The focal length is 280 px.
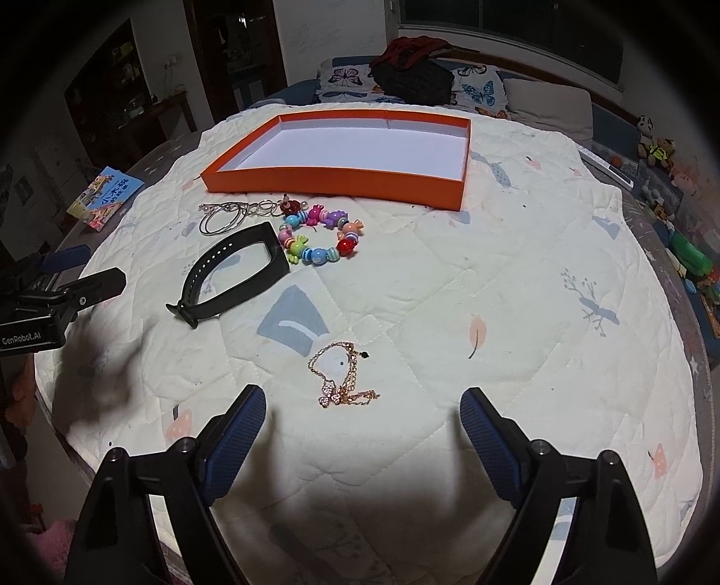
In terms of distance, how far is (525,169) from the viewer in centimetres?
23.1

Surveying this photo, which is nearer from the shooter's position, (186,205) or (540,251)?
(540,251)

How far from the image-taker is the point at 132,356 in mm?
141

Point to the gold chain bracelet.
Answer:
(342, 376)

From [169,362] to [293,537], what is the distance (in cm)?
11.9

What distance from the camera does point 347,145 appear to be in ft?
0.878

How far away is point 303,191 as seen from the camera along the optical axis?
0.217m

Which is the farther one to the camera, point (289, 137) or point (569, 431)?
point (289, 137)

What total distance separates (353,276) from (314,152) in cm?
19.1

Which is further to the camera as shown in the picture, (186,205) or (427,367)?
(186,205)

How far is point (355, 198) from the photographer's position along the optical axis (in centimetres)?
20.7

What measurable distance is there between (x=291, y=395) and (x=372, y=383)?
0.126 feet

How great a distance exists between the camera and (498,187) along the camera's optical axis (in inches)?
8.26

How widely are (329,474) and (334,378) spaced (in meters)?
0.045

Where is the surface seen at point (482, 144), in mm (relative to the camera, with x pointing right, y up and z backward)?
(146, 202, -267)

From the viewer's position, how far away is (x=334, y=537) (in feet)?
0.279

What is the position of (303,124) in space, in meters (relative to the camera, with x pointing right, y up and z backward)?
(-0.080, 0.257, -0.313)

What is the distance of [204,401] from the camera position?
12.2 centimetres
